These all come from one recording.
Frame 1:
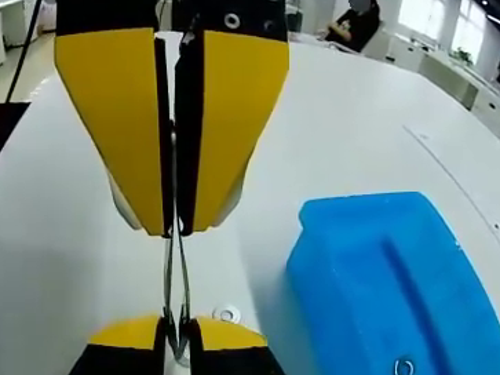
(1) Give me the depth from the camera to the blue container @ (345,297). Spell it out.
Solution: Thirteen centimetres
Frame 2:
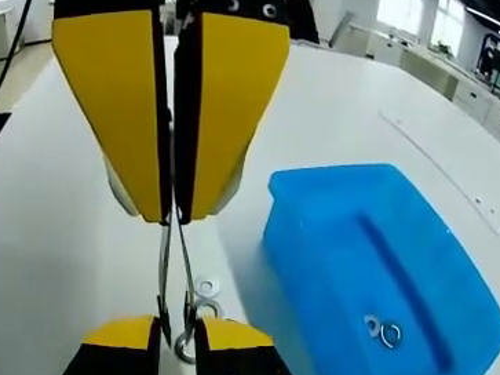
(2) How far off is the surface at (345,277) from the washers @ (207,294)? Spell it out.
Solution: Ten centimetres
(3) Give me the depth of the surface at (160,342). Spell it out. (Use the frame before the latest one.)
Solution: Eight centimetres
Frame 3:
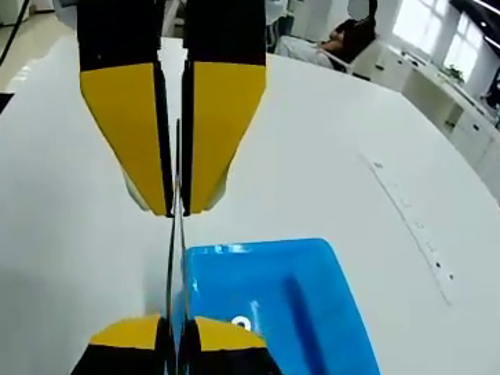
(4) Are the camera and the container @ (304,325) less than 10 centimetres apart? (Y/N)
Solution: N
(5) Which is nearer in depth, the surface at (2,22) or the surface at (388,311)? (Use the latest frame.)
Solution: The surface at (388,311)
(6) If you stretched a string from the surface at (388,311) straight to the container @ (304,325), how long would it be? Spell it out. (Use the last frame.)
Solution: Eleven centimetres
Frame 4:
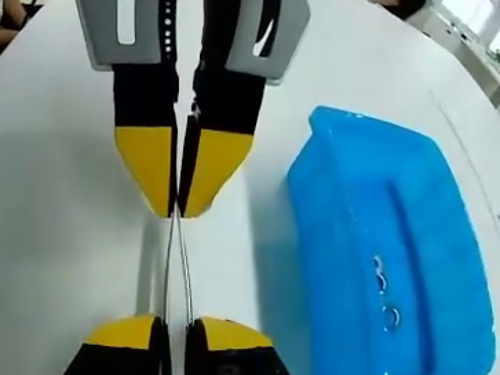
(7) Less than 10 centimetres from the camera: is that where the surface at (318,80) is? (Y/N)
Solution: N
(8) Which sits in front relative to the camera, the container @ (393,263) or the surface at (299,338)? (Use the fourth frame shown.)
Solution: The surface at (299,338)
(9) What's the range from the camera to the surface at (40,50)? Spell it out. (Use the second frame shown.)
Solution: Three hundred four centimetres
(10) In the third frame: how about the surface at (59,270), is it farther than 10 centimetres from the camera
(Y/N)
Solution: Y
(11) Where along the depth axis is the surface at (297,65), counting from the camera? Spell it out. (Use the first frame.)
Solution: Fifty-seven centimetres
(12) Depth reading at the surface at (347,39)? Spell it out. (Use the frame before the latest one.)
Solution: One hundred ninety-nine centimetres
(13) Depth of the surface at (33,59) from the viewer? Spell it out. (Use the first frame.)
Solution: Two hundred thirty-nine centimetres
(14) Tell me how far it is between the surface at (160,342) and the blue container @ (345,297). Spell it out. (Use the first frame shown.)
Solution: Nine centimetres
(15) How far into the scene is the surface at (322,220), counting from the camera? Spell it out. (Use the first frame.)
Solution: Seventeen centimetres
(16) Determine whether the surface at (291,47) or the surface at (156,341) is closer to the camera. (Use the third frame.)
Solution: The surface at (156,341)
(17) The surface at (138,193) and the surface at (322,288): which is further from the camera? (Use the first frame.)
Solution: The surface at (322,288)
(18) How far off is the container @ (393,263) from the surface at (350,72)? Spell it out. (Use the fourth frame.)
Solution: Twenty-three centimetres
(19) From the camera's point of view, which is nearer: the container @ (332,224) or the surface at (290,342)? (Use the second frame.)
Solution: The surface at (290,342)
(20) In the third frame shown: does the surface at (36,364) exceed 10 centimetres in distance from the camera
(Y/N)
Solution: Y
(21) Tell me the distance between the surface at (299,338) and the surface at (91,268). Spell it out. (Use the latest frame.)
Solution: Eleven centimetres
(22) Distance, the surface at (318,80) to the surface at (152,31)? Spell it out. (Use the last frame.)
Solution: Twenty-three centimetres
